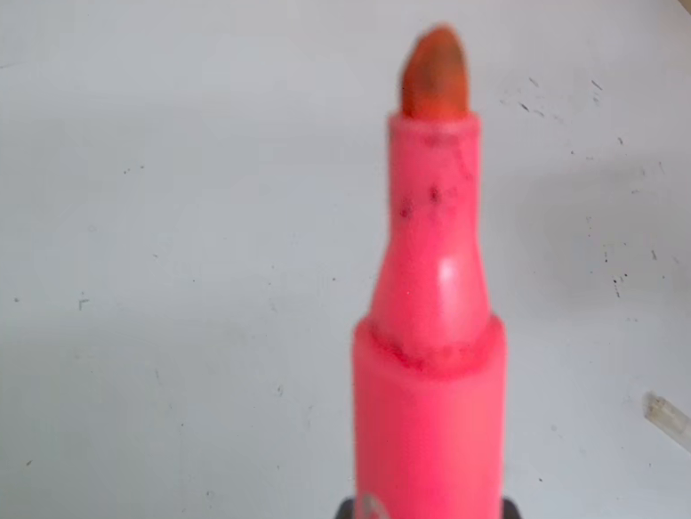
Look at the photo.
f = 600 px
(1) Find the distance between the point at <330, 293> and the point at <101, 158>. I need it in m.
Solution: roughly 0.16 m
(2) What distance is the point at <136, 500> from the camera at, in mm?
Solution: roughly 285 mm
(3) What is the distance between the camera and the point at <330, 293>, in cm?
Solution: roughly 36 cm
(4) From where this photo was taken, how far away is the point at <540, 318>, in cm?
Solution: roughly 37 cm
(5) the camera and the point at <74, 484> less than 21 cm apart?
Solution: nope
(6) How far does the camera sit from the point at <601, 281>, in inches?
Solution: roughly 16 in
